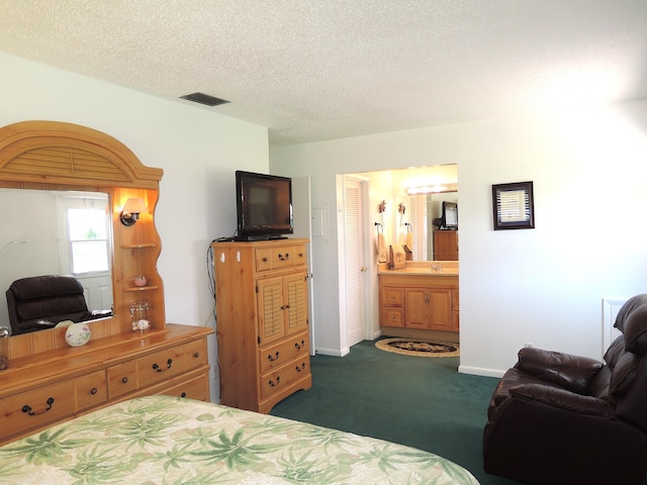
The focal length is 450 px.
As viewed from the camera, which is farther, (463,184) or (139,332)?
(463,184)

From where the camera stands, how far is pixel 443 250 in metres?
6.17

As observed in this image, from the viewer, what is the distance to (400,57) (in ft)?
8.66

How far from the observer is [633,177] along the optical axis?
374cm

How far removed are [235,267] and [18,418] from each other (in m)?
1.76

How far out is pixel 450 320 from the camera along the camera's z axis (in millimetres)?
5617

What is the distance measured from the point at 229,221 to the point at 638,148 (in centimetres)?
349

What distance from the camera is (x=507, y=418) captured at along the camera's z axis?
244 centimetres

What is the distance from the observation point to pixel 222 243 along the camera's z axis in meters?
3.62

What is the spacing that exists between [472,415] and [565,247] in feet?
5.65

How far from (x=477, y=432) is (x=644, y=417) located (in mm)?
1207

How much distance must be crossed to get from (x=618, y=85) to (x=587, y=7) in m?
1.53

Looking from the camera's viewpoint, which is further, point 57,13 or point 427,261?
point 427,261

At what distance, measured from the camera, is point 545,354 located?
3.11m

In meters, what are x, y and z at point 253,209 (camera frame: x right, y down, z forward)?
(-0.59, -0.27, 3.77)

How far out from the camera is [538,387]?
246 cm

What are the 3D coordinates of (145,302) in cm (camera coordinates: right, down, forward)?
(-124, 42, 314)

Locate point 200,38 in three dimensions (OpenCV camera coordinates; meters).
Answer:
(-0.63, -1.05, 2.33)

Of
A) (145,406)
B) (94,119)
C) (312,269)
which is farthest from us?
(312,269)

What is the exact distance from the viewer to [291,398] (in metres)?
3.92

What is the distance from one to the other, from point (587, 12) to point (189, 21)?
1876 millimetres

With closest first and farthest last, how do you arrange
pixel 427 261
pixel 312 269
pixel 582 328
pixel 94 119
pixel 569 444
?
pixel 569 444 < pixel 94 119 < pixel 582 328 < pixel 312 269 < pixel 427 261

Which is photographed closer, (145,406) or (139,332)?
(145,406)
